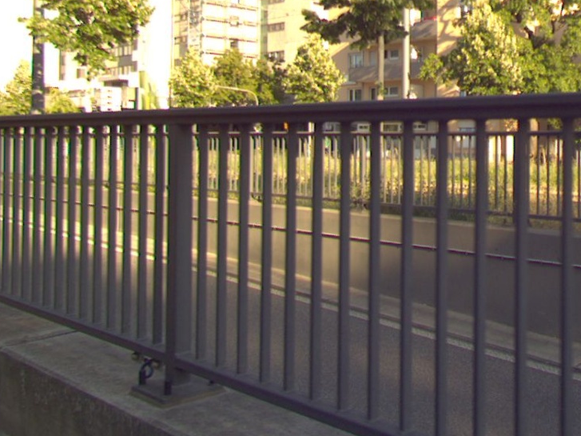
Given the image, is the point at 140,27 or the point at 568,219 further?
the point at 140,27

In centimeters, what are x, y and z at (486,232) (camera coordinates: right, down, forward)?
(207, 17, 832)

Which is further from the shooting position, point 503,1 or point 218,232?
point 503,1

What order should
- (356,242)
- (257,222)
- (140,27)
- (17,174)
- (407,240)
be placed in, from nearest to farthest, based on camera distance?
(17,174)
(407,240)
(356,242)
(257,222)
(140,27)

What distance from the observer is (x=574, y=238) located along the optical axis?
24.3 ft

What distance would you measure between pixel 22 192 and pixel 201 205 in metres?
8.61

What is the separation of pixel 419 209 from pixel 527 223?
1.41 m

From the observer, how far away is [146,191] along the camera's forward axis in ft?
55.3

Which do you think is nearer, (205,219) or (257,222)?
(257,222)

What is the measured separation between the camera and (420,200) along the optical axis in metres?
10.2

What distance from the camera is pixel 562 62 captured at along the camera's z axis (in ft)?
156

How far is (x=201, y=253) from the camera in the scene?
1278 centimetres

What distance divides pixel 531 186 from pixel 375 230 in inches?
539

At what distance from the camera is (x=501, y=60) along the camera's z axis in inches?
1052

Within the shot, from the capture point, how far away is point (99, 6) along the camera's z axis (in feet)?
61.8

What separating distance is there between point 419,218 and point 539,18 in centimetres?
3673

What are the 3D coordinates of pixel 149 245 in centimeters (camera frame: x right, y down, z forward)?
(-215, 39, 1363)

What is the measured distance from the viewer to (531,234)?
7.81 metres

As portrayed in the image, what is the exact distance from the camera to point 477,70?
27137 millimetres

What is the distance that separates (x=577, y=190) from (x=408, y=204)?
477 inches

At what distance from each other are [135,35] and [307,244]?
11.5m

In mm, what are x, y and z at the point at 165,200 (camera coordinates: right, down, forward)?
(-1915, -294, 13454)

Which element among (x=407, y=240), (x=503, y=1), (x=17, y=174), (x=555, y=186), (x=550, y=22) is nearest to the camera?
(x=17, y=174)
